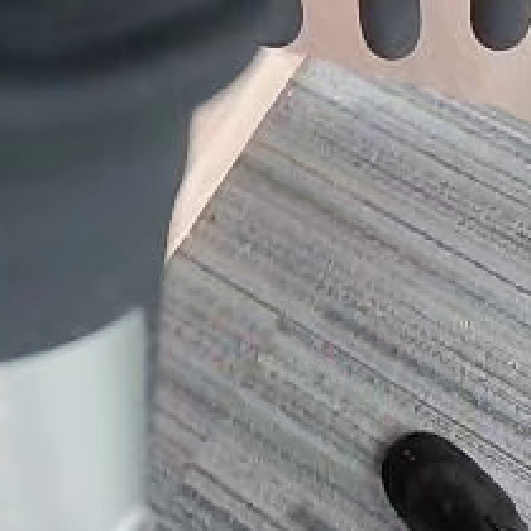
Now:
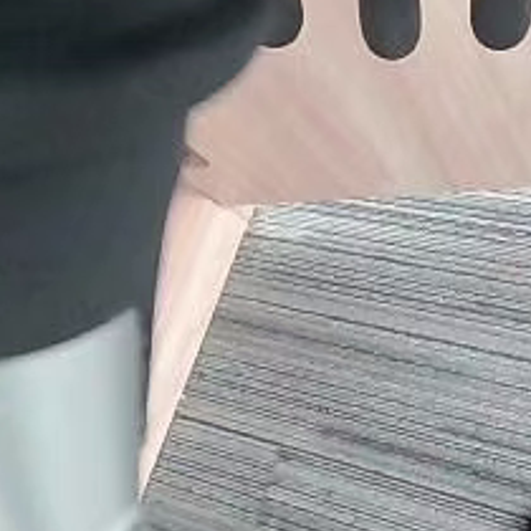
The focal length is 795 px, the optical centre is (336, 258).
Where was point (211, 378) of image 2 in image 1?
[222, 224]
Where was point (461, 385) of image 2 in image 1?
[481, 312]
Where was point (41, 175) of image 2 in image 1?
on the gripper
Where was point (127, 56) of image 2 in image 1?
on the gripper
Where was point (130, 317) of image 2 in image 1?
on the gripper
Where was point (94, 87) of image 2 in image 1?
on the gripper
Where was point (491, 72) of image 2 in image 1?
out of view
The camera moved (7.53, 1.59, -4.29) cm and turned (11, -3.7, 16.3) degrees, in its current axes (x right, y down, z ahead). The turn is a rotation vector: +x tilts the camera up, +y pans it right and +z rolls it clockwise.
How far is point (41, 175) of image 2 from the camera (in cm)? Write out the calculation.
In image 1: it moves with the camera, so can't triangulate
Depth ≈ 5.6 cm
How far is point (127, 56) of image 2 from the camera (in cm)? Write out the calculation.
In image 1: it moves with the camera, so can't triangulate
Depth ≈ 5.6 cm
